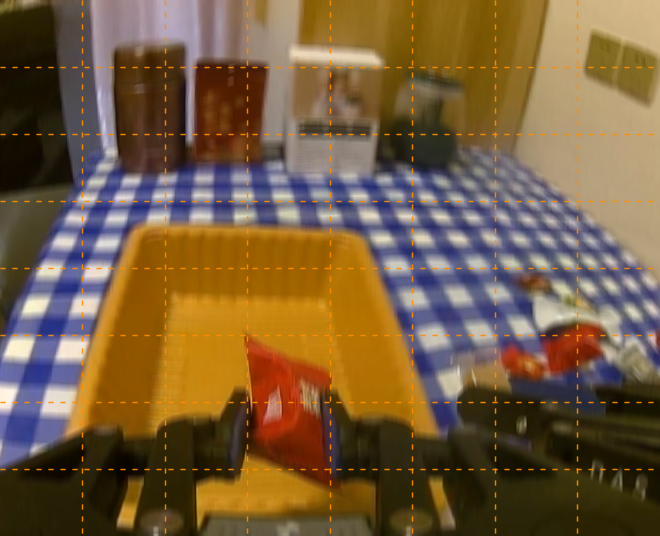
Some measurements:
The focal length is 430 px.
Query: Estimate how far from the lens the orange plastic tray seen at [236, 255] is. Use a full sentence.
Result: The orange plastic tray seen at [236, 255] appears at a camera distance of 0.385 m.
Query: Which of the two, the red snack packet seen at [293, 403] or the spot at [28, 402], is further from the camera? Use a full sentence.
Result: Of the red snack packet seen at [293, 403] and the spot at [28, 402], the one with the larger depth is the spot at [28, 402].
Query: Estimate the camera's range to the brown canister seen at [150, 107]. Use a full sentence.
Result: The brown canister seen at [150, 107] has a depth from the camera of 0.541 m.
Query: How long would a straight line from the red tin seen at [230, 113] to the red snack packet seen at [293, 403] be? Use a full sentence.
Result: distance from the red tin seen at [230, 113] to the red snack packet seen at [293, 403] is roughly 0.556 m
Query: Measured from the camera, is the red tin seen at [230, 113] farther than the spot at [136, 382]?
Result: yes
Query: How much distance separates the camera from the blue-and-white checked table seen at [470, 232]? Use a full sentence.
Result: Relative to the camera, the blue-and-white checked table seen at [470, 232] sits at a depth of 0.572 m.
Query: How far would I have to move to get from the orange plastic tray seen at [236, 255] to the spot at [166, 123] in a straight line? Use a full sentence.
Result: The segment joining the orange plastic tray seen at [236, 255] and the spot at [166, 123] has a length of 0.312 m.
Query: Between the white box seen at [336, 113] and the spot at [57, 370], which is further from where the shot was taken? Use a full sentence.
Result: Measured from the camera, the farther of the spot at [57, 370] and the white box seen at [336, 113] is the white box seen at [336, 113].
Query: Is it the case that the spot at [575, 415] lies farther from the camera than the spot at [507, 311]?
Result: no
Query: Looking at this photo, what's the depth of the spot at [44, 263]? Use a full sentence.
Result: The spot at [44, 263] appears at a camera distance of 0.394 m.
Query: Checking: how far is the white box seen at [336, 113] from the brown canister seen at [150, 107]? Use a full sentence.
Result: As the crow flies, the white box seen at [336, 113] to the brown canister seen at [150, 107] is 0.268 m.
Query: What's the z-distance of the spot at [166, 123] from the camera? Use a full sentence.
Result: Looking through the camera, the spot at [166, 123] is about 0.568 m away.
